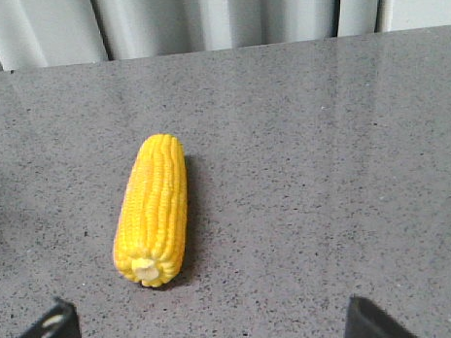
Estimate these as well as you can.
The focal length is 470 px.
Question: Please estimate how far the corn lies ahead of the gripper tips along its pointing axis. A rough figure will do.
Answer: 20 cm

Question: Right or left: which way to slide the gripper toward the corn?
Answer: left

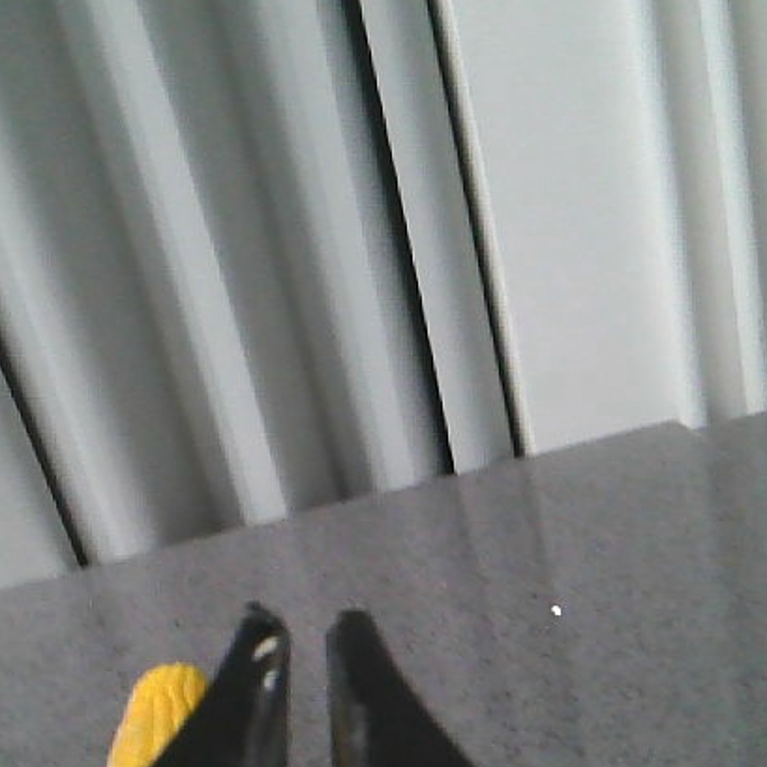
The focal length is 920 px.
Question: Please estimate how far the corn lies ahead of the gripper tips along its pointing axis. A rough figure will do.
Answer: 29 cm

Question: Right or left: which way to slide the gripper toward the corn?
Answer: left

